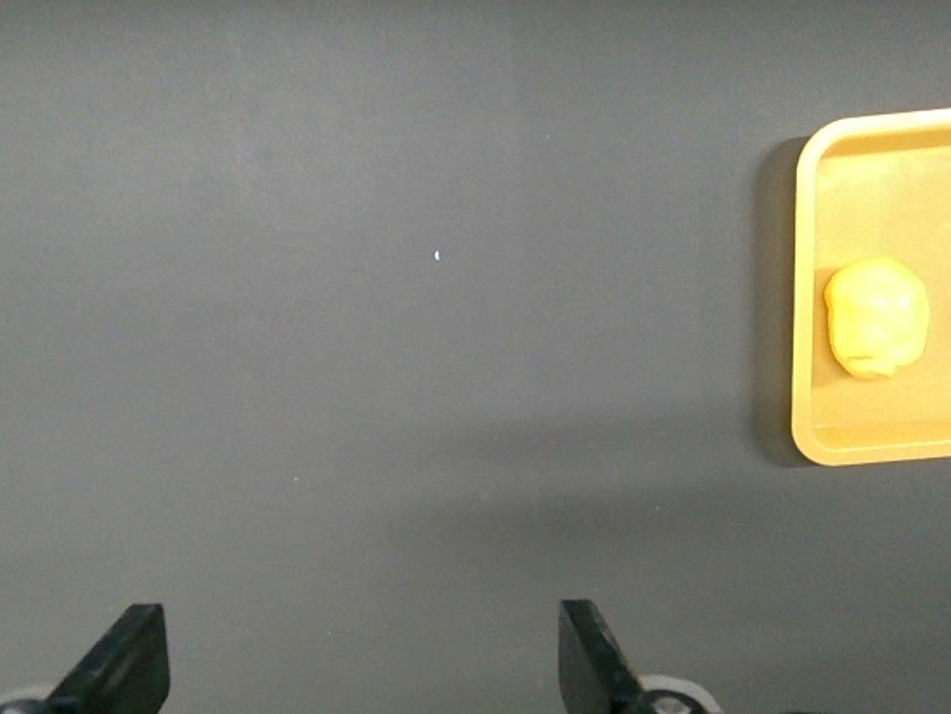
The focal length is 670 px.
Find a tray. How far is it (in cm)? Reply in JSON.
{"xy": [877, 175], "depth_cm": 51.3}
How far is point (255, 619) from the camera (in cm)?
59.1
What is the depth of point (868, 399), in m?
0.55
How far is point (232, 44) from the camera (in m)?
0.50
